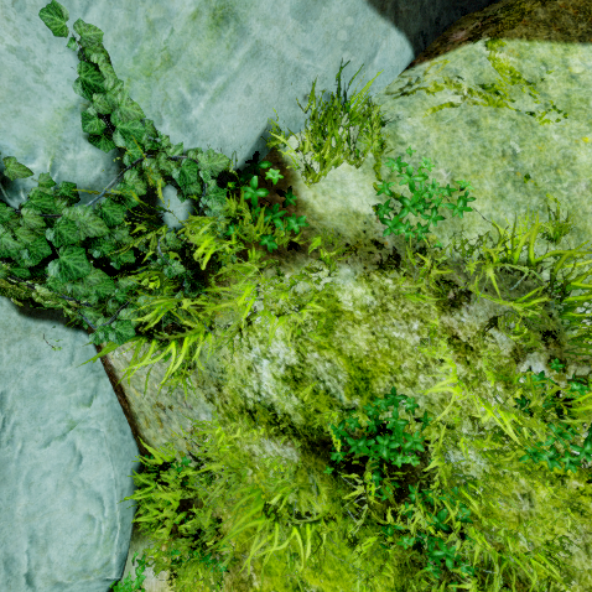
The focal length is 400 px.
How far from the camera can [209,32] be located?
7.33ft

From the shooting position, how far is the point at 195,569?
276cm

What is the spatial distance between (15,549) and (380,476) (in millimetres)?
2549

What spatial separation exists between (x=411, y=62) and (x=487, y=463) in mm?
2810

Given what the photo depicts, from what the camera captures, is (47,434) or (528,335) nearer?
(528,335)

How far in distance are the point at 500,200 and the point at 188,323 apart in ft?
6.91

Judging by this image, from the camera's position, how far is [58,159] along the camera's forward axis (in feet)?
6.31

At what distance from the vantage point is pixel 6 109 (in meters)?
1.81

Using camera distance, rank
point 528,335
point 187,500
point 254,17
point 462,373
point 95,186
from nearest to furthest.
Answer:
point 95,186, point 254,17, point 528,335, point 462,373, point 187,500

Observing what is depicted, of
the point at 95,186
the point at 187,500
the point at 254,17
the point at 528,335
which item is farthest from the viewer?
the point at 187,500

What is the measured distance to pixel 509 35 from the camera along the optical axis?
9.28 ft

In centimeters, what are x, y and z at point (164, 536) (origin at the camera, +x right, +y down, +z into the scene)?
(-101, 184, 292)

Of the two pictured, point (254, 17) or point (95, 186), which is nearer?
point (95, 186)

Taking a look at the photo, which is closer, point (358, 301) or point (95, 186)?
point (95, 186)

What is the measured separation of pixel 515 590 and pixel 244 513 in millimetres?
1720

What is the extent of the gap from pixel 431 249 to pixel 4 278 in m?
2.48

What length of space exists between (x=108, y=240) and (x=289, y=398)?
5.10 ft

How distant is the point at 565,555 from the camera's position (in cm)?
242

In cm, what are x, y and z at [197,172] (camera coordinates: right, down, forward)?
(-61, -75, 238)

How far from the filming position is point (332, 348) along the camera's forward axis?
270cm

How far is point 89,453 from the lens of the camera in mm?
2930

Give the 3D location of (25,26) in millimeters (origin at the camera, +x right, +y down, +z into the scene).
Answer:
(-1315, -1304, 1810)

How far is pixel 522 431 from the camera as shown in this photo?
89.9 inches
